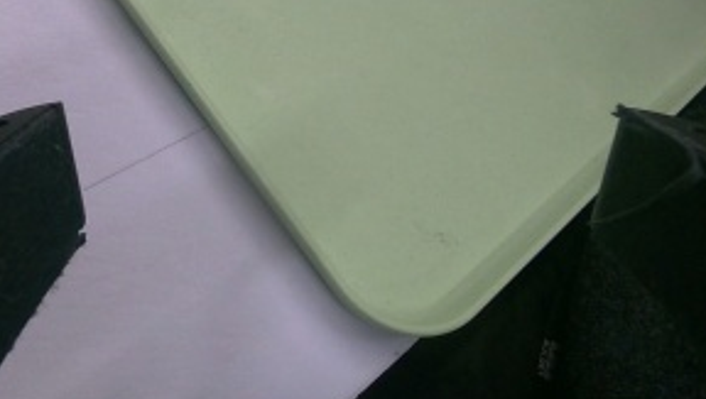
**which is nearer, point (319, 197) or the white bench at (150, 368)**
Closer: the white bench at (150, 368)

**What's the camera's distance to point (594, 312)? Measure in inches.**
Approximately 10.7 in.

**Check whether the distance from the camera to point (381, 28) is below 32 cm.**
yes

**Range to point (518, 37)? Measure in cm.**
About 27.2 cm.

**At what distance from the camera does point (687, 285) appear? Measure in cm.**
The depth is 7.6 cm.

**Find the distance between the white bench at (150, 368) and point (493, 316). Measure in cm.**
18.3 cm

